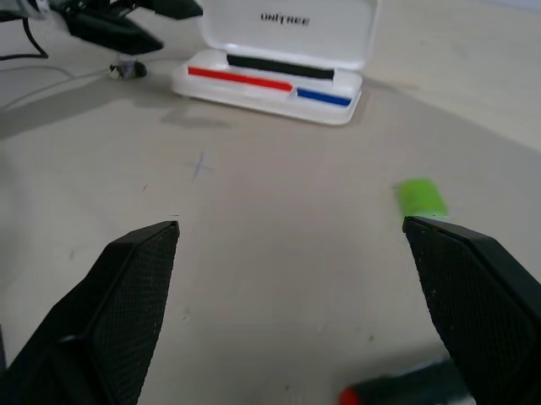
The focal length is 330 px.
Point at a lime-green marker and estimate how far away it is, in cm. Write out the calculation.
Position in the image: (419, 197)
Endpoints: (398, 199), (442, 199)
Span in pixels = 442 - 398 = 44 px
Real span ≈ 3.0 cm
Distance from the camera = focal length × real span / span in pixels = 330 × 3.0 / 44 = 22.5 cm
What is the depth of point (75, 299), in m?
0.060
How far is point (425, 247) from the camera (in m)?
0.090
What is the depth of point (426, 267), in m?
0.089
